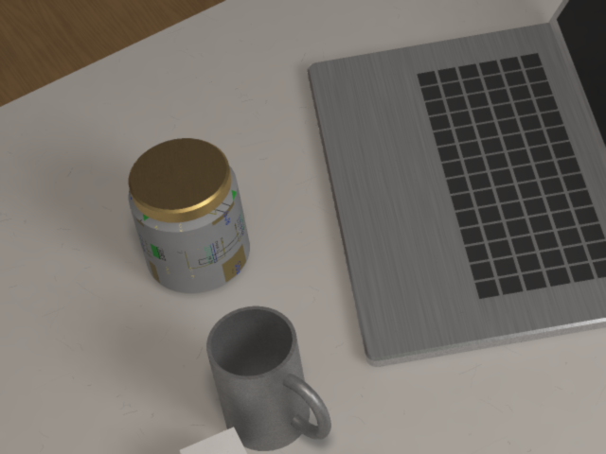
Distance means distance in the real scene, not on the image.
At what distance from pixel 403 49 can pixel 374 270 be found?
0.859 feet

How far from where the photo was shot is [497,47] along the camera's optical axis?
1.347m

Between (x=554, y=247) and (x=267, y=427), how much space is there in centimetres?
28.3

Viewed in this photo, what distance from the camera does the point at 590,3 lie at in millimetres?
1301

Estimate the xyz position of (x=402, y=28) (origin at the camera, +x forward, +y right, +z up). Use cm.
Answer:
(139.5, 9.4, 18.7)

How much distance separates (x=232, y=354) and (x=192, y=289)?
113 millimetres

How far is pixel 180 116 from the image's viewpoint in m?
1.349

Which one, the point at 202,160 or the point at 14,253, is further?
the point at 14,253

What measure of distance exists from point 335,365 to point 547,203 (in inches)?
8.99

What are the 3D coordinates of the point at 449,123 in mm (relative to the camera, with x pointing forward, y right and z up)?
(1289, 128, 91)

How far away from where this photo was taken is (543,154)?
49.35 inches

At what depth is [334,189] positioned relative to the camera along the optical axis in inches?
49.37

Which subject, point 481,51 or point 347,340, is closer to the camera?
point 347,340

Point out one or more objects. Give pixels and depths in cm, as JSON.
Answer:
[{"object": "jar", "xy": [188, 215], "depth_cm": 113.8}, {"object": "laptop", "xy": [472, 185], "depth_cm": 123.9}]

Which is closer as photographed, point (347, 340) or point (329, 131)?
point (347, 340)

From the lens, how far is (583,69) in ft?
4.243

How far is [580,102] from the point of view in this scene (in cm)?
128.9

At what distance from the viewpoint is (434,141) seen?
1.278 meters
